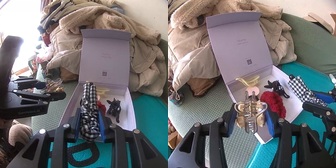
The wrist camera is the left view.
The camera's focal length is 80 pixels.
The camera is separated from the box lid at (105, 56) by 13.0 inches.
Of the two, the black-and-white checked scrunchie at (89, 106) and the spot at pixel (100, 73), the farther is the spot at pixel (100, 73).
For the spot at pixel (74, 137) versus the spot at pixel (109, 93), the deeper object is the spot at pixel (109, 93).
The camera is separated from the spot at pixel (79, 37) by 15.4 inches.
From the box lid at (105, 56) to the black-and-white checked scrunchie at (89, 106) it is 11.0 inches.
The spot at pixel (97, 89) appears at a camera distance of 14.1 inches.
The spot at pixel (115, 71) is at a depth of 12.7 inches.
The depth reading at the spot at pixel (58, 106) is 13.0 inches.
